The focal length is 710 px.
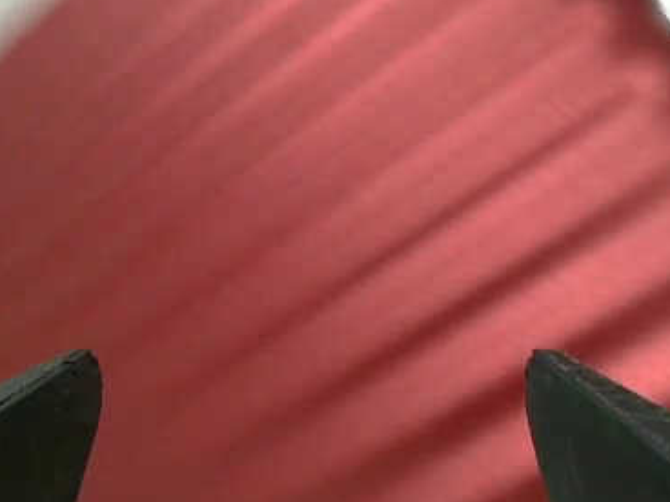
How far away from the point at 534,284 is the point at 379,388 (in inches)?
2.37

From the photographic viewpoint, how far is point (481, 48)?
0.25 metres

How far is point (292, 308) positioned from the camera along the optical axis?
10.03 inches

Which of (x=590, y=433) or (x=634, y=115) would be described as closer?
(x=590, y=433)

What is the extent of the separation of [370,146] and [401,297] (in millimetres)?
57

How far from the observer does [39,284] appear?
0.31 metres

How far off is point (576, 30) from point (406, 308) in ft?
0.35

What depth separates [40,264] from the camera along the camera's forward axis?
310 mm

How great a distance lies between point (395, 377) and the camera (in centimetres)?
23.3

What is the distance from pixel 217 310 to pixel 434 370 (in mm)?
87

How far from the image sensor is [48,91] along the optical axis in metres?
0.33

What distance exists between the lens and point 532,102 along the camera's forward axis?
0.24 m

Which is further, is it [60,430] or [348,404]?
[348,404]

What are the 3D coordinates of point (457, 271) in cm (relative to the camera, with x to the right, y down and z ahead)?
(4.0, 0.7, 23.4)

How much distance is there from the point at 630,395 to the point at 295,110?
0.19 metres

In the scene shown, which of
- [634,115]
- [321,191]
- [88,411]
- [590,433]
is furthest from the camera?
[321,191]

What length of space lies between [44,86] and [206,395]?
0.569 feet

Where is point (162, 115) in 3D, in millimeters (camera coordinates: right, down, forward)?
(-72, -57, 302)

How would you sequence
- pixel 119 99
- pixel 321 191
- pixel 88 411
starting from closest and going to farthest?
pixel 88 411
pixel 321 191
pixel 119 99

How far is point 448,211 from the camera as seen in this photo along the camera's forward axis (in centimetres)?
24.0

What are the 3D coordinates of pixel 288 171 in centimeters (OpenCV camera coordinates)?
(-1.7, -3.0, 27.0)

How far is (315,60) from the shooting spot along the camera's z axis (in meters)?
0.28

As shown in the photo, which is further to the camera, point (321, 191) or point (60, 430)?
point (321, 191)
